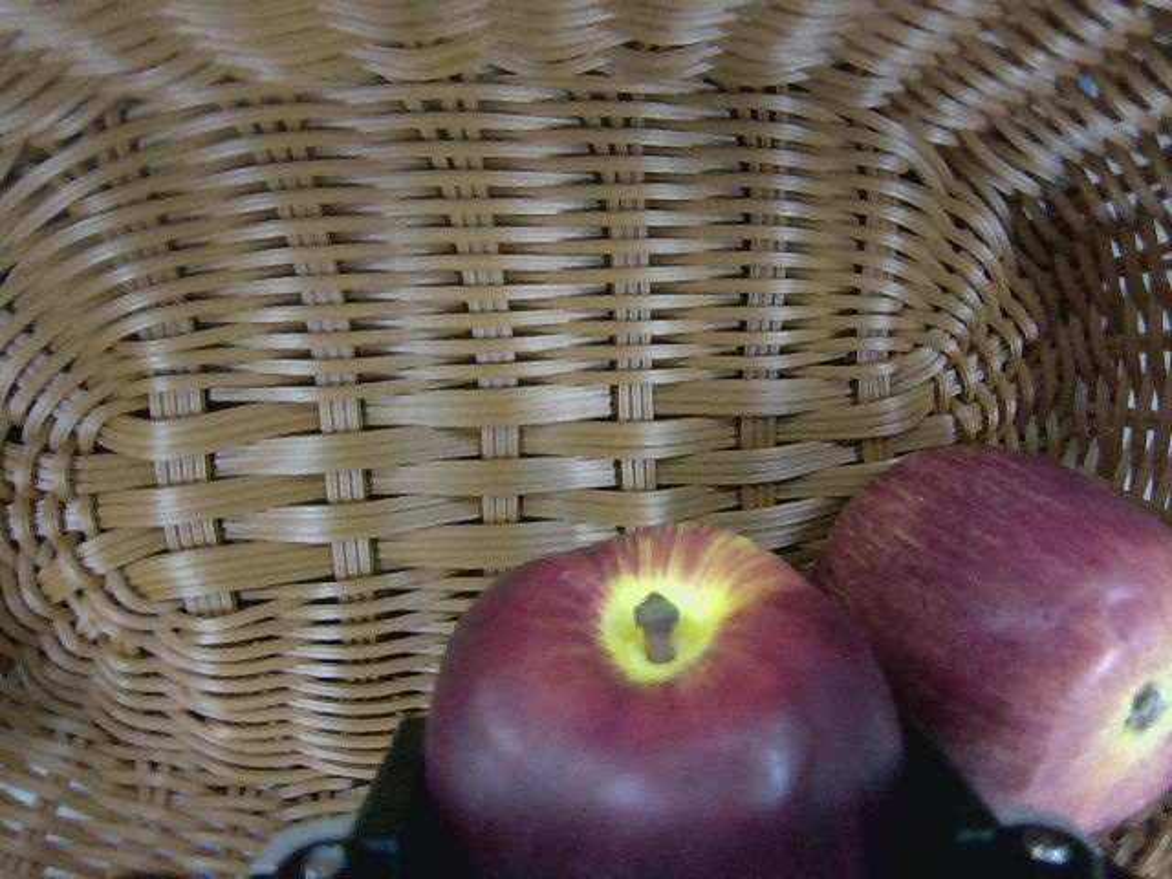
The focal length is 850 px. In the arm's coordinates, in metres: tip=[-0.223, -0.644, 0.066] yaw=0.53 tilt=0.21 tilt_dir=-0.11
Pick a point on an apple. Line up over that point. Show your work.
Apple: pixel (656, 709)
Going straight down, the gripper lands at: (600, 623)
Gap right in the picture ≈ -0.007 m (measured parallel to the ground, though from here the point appears right of the landing spot)
Gap up in the picture ≈ 0.026 m (measured parallel to the ground, though from here the point appears below the landing spot)
Picture right, in the arm's axes = (cos(yaw), sin(yaw)) = (cos(0.53), sin(0.53)) = (0.863, 0.506)
Picture up, in the arm's axes = (-sin(yaw), cos(yaw)) = (-0.506, 0.863)
Move = gap right × picture right + gap up × picture up = -0.007 × (0.863, 0.506) + 0.026 × (-0.506, 0.863) = (-0.019, 0.019) m
New position = tip + move = (-0.223, -0.644) + (-0.019, 0.019) = (-0.242, -0.625) m
Length of the move = √((-0.019)² + 0.019²) = 0.027 m
Lined up to begin with (within 0.02 m)? 0.027 ≥ 0.02, so no
